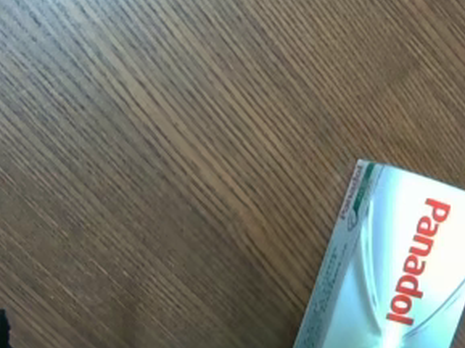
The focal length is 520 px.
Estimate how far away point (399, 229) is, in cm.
18.9
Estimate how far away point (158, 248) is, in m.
0.198
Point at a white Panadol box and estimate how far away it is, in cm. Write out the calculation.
Location: (412, 232)
Edge pixels: (311, 297), (450, 345)
Span in the image = √((450 − 311)² + (345 − 297)²) = 147 px
Physical span ≈ 5.5 cm
Distance = focal length × physical span / span in the image = 520 × 5.5 / 147 = 19.5 cm
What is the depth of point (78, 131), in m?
0.189
